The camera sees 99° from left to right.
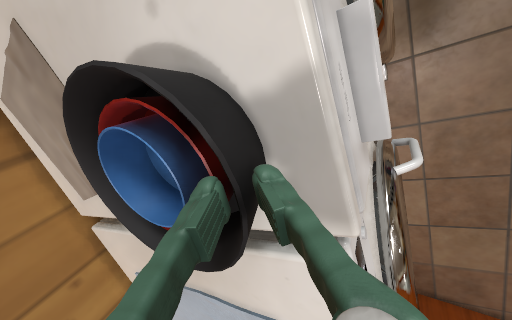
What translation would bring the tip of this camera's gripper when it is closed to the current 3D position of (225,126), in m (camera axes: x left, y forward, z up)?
(0.009, -0.001, 0.039)

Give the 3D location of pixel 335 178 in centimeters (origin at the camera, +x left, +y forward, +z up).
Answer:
(-5.8, 16.0, -1.3)

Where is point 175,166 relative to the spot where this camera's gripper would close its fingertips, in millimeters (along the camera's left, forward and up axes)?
(48, 23, 15)

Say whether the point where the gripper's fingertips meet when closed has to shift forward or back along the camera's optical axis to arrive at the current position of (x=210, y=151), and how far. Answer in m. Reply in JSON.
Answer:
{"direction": "forward", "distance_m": 0.019}

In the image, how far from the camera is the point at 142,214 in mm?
210

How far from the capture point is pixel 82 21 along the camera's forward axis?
203 millimetres

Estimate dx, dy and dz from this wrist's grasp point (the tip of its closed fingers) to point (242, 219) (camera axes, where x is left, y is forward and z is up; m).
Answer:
(-0.001, -0.003, -0.016)

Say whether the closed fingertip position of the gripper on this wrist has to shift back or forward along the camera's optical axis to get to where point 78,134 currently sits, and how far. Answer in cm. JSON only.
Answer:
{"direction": "forward", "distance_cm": 5.7}

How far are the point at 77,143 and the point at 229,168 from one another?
0.535ft

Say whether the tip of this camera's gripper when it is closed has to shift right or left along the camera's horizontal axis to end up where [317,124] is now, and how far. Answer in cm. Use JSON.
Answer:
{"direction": "right", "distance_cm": 5.0}

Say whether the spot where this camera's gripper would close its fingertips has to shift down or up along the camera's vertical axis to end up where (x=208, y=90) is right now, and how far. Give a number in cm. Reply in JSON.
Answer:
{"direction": "up", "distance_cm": 6.6}

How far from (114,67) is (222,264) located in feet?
0.495

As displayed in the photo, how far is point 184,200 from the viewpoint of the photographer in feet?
0.538

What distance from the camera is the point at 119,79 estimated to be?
16.2 cm

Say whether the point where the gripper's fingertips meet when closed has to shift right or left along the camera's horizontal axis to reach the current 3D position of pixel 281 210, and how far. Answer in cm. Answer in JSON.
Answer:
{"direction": "right", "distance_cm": 2.0}

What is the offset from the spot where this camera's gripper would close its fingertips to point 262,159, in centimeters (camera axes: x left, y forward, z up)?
(-1.4, 3.9, 2.0)

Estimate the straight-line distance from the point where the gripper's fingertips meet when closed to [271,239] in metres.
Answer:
0.149

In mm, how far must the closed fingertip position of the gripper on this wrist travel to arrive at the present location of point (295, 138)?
57

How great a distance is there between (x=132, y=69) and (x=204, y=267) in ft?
0.526

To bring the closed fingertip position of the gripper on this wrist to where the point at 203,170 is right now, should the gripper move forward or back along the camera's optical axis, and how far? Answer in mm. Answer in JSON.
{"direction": "forward", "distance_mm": 47}
